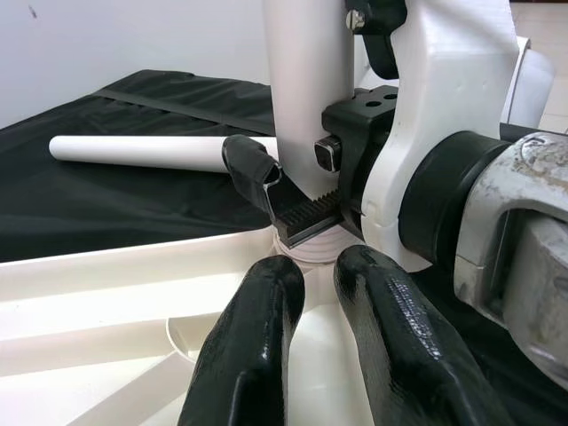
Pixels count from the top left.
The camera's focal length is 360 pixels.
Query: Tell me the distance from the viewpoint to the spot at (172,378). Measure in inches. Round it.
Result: Somewhere near 6 in.
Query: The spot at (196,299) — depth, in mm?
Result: Close to 185 mm.
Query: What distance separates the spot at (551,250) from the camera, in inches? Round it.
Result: 3 in.
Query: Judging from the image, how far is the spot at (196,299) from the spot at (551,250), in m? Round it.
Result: It's about 0.16 m.
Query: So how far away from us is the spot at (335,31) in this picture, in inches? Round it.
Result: 5 in, roughly.
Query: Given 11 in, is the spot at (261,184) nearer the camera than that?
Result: Yes
